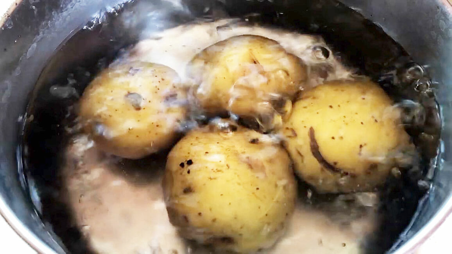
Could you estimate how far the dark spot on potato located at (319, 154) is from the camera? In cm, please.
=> about 32.0 cm
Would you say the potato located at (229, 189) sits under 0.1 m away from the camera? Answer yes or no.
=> no
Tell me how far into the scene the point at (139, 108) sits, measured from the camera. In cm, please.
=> about 33.5 cm
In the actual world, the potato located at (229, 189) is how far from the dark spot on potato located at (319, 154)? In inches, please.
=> about 2.1 in
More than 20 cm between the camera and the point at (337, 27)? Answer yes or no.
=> yes
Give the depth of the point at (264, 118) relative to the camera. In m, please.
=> about 0.345 m
